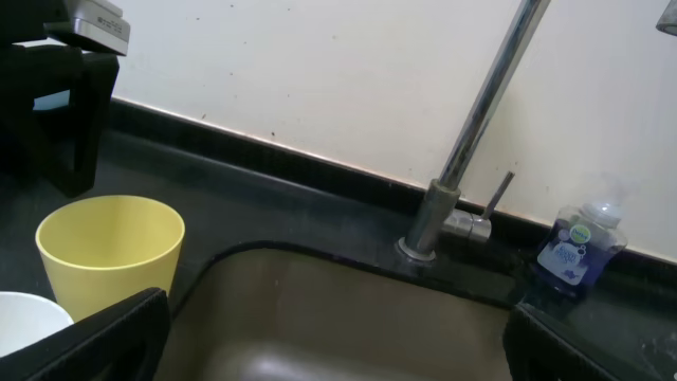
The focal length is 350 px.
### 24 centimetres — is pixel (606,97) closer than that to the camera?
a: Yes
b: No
b

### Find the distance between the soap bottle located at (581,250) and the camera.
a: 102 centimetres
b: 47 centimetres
b

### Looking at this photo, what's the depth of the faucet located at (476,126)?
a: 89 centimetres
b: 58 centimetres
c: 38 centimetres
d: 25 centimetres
c

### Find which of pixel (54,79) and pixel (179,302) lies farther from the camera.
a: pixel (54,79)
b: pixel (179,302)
b

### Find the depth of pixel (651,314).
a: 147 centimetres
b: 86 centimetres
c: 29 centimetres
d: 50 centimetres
d

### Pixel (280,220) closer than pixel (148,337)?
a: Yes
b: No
b

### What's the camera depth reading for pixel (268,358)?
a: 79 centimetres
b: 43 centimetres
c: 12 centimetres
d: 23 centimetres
b

